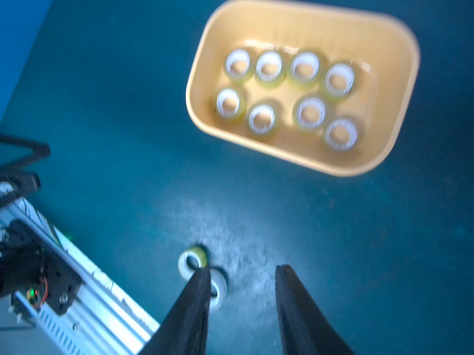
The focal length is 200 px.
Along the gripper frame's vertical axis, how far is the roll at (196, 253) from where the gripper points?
down by 147 millimetres
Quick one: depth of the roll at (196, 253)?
299 millimetres
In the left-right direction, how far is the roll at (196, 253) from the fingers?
left by 63 millimetres
